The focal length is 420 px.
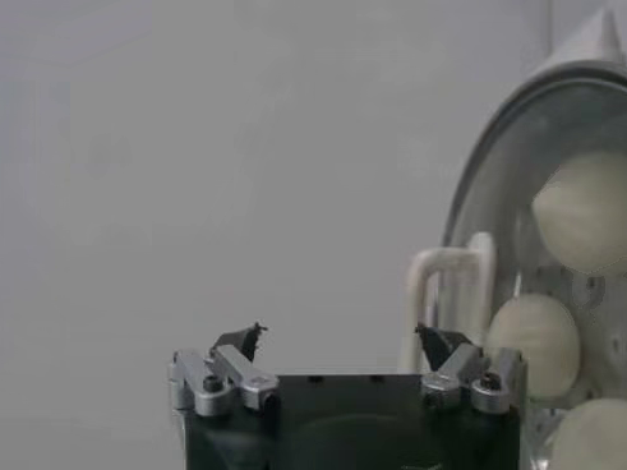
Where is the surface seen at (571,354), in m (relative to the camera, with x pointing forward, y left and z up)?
(0.270, -0.169, -0.078)

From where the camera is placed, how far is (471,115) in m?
0.629

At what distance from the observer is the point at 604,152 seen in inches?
10.02

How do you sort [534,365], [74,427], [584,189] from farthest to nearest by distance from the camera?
[74,427], [534,365], [584,189]

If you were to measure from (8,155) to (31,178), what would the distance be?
0.047m

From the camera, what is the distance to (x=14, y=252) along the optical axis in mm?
561

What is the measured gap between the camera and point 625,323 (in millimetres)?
247

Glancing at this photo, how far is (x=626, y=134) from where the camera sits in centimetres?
24.6

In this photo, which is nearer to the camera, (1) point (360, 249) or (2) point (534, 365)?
(2) point (534, 365)

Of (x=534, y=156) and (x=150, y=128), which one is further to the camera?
(x=150, y=128)

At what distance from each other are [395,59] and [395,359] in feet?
1.455

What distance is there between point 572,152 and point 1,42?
73.5 cm

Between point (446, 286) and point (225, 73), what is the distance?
461 mm

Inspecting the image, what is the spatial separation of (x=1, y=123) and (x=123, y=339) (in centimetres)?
34.7

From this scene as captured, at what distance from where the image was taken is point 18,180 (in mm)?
575

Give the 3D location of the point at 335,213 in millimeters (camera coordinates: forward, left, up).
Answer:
(593, -31, 30)

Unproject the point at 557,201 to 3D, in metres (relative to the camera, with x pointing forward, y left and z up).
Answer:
(0.244, -0.143, 0.020)

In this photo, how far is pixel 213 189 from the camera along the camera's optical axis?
0.590 metres

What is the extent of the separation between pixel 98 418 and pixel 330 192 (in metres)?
0.426

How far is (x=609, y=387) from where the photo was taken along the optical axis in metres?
0.250

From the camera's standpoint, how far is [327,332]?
1.859 feet

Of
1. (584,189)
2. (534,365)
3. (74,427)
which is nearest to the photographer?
(584,189)
